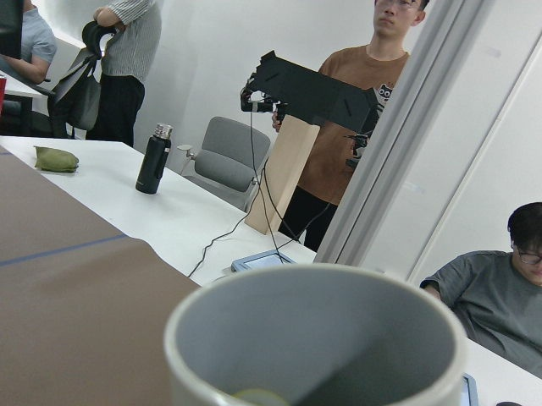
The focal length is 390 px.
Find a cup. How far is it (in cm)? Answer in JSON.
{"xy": [313, 334], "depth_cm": 16.2}
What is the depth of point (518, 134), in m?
2.083
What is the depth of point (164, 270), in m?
0.707
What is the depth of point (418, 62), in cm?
48.1
